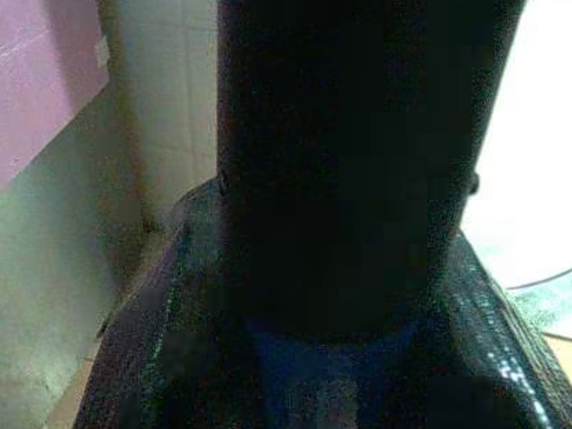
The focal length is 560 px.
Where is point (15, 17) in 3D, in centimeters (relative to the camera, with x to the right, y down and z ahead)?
(-28.1, -20.5, 55.3)

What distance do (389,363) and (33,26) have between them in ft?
2.07

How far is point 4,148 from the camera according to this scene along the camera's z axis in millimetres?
573

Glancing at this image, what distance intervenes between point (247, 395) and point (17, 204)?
0.65 m

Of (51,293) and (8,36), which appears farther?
(51,293)

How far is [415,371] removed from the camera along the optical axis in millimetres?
67

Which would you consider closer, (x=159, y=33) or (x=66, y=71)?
(x=66, y=71)

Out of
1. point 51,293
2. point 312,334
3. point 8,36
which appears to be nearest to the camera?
point 312,334

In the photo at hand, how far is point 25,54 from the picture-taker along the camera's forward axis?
0.58 metres

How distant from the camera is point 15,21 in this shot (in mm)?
554

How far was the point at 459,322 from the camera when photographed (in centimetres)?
6.3

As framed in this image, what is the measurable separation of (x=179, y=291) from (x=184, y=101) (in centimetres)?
87.8

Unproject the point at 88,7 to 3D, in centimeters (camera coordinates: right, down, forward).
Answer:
(-25.1, -26.4, 68.3)

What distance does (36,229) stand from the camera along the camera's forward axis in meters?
0.70

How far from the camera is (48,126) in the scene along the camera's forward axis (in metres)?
0.64

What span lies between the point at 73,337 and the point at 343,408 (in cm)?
85.4

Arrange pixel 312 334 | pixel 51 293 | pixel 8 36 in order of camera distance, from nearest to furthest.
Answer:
1. pixel 312 334
2. pixel 8 36
3. pixel 51 293

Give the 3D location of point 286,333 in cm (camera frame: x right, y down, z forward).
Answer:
(0.0, 1.3, 6.2)

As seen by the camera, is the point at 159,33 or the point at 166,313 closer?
the point at 166,313

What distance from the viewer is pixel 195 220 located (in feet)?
0.24

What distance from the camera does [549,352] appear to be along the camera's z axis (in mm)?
64

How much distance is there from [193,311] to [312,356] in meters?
0.01

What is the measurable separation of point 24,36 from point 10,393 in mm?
449
